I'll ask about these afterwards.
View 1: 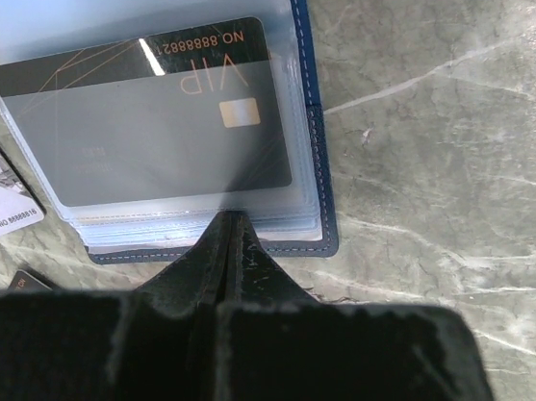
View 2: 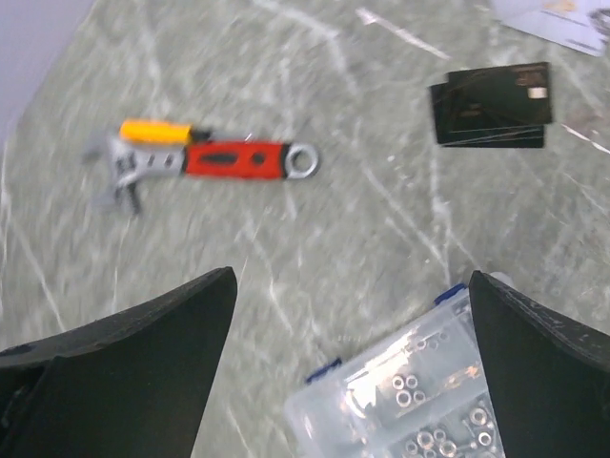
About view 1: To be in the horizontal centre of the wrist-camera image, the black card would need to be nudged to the right.
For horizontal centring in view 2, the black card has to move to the left.
